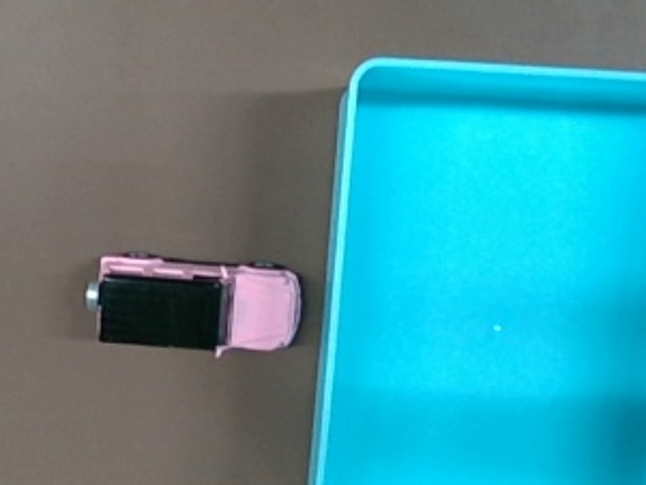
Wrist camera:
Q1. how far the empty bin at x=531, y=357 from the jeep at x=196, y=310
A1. 20.4 cm.

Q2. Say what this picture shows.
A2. A pink toy vehicle with a black top sits on a brown surface beside a bright blue container.

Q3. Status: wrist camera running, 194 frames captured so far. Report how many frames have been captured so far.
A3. 194 frames

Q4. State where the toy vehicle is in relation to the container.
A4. The toy vehicle is next to the container, just outside its left wall.

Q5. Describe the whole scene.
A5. Seen from above, a pink toy vehicle with a black top rests on a plain brown surface, its front facing a bright blue container. The container has rounded corners, extends past the right and bottom edges of the photo, and its visible inside looks empty apart from a tiny pale speck.

